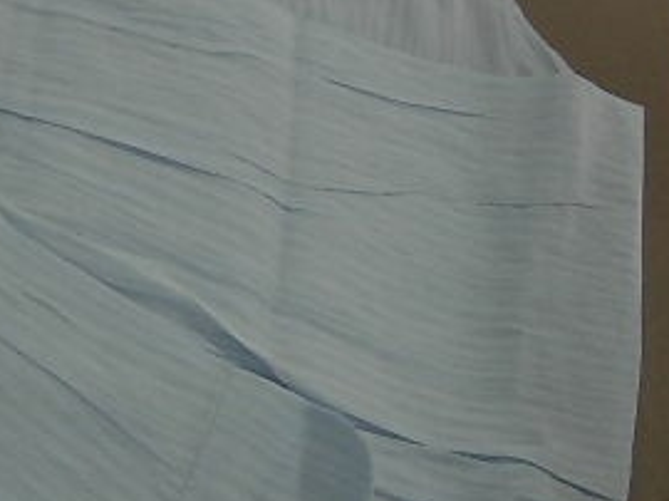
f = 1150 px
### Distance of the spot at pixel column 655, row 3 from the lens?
The spot at pixel column 655, row 3 sits about 20.6 inches away.

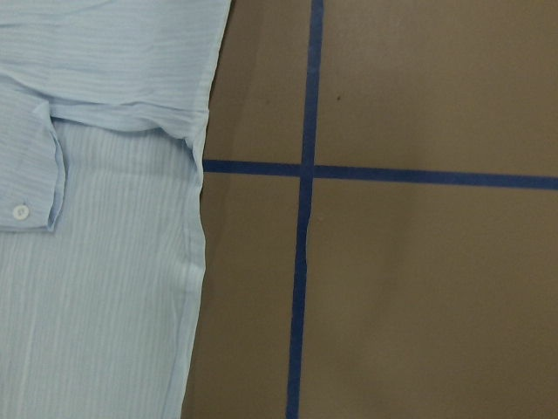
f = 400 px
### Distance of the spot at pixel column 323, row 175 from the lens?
The spot at pixel column 323, row 175 sits about 12.1 inches away.

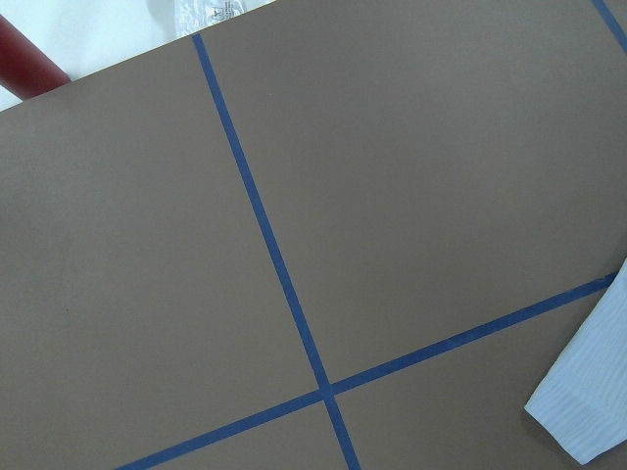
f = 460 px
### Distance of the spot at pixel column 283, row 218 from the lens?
The spot at pixel column 283, row 218 sits about 17.4 inches away.

